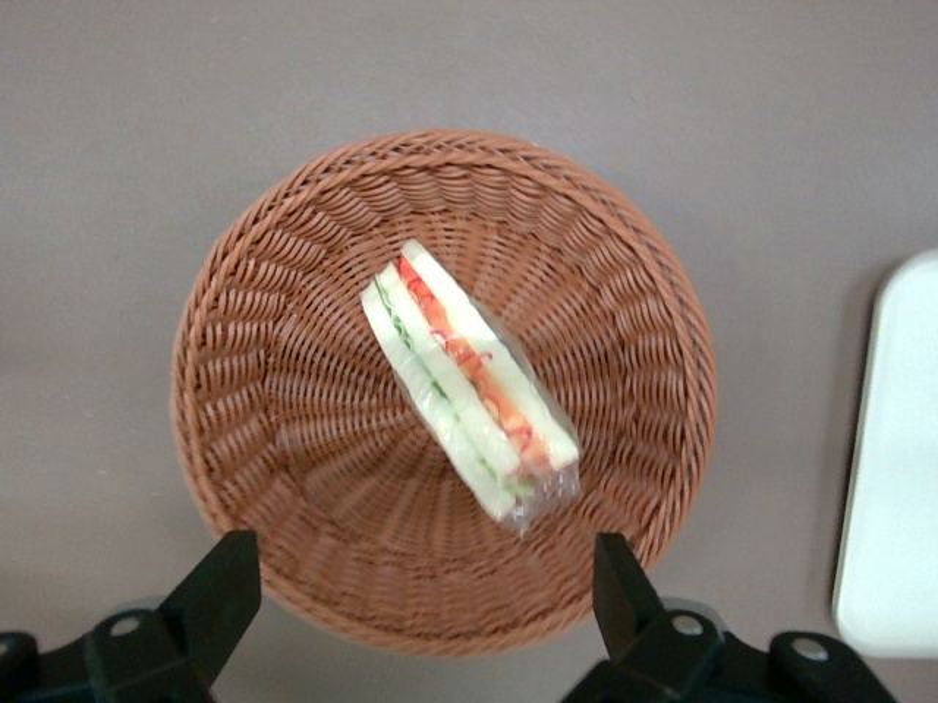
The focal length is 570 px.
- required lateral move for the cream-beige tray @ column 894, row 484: right
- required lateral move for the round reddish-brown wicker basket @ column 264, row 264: left
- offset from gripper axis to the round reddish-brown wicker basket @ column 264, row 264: left: 99 mm / up: 79 mm
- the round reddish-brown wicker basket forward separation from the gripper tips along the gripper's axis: 157 mm
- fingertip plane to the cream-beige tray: 198 mm
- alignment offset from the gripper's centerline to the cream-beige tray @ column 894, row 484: right: 290 mm / down: 63 mm
